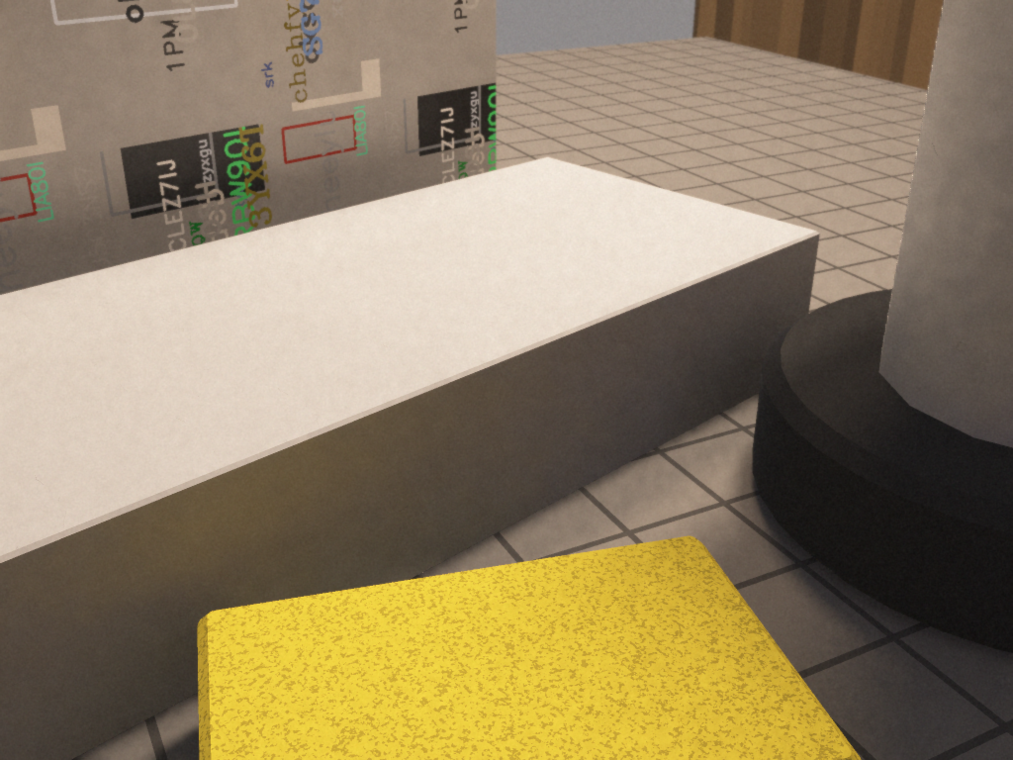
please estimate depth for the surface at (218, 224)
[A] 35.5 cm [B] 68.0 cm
A
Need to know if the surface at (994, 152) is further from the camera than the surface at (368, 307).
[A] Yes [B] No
B
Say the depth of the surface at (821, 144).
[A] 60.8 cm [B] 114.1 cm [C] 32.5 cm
A
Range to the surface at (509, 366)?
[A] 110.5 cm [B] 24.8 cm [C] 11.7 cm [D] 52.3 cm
B
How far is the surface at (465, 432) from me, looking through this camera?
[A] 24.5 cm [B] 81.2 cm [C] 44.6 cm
A
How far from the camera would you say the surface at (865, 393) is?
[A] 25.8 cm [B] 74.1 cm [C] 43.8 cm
A
